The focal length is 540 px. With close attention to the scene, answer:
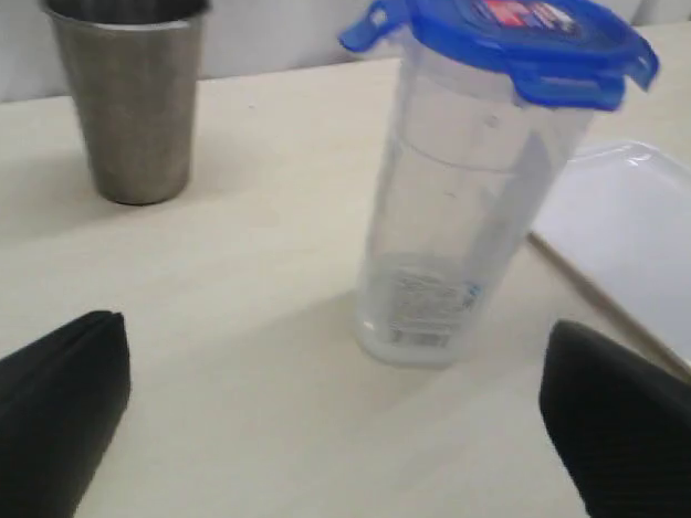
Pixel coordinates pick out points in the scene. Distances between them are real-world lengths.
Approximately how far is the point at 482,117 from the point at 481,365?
157 millimetres

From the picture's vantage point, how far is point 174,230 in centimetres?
34.6

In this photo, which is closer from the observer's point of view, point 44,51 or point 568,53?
point 568,53

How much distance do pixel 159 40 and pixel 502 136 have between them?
195 mm

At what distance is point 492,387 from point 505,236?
100 mm

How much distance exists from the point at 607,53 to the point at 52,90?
43.5cm

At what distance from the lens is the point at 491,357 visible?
0.302m

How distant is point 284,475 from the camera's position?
23.9 cm

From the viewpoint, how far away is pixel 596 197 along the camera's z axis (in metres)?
0.432

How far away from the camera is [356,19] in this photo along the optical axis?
563 millimetres

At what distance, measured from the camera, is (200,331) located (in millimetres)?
290

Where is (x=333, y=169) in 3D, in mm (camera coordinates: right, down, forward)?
(-10, -70, 422)

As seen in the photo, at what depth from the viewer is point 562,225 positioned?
1.308 ft

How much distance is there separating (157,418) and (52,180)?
8.02 inches

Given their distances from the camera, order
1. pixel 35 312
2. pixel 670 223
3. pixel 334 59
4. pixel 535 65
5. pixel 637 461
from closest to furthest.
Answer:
pixel 637 461, pixel 535 65, pixel 35 312, pixel 670 223, pixel 334 59

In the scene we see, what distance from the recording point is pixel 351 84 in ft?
1.766

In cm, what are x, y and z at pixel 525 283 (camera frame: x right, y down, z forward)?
(11.5, 1.5, 35.1)

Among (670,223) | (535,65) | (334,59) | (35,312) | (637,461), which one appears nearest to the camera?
(637,461)

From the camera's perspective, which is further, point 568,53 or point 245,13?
point 245,13

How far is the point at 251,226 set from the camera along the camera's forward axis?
0.358 m

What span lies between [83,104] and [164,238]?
0.291 feet

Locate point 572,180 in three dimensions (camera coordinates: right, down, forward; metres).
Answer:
(0.185, -0.064, 0.446)

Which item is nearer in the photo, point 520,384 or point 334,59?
point 520,384
